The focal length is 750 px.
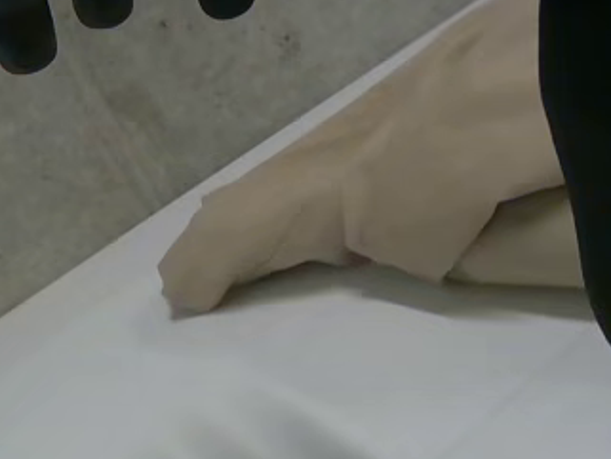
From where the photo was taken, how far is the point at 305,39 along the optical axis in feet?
2.67

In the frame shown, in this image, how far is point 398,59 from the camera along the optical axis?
0.84m

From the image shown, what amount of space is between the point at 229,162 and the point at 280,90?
0.315 ft

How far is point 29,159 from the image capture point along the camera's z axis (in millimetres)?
688

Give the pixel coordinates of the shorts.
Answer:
(393, 189)

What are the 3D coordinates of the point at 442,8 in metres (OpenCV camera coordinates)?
(0.155, -0.252, 0.890)

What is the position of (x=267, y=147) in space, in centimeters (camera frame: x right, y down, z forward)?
(-4.0, -8.3, 77.4)

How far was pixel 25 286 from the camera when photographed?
69.5 cm

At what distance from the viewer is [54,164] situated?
0.70m

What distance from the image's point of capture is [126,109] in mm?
728

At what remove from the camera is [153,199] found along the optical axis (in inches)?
29.43

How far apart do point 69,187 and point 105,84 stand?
0.344 ft

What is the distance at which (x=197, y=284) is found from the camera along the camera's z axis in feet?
1.52
